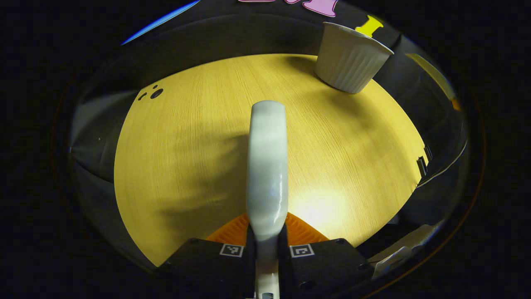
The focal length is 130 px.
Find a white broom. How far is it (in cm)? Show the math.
Location: (267, 158)
Opposite edges: (246, 199), (288, 199)
Apparent span = 288 - 246 = 42 px
Real span: about 3.4 cm
Depth = focal length * real span / apparent span = 130 * 3.4 / 42 = 10.5 cm
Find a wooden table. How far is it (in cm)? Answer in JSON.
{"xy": [186, 145], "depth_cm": 21.4}
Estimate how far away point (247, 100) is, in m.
0.264
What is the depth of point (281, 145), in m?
0.117
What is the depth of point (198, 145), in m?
0.216
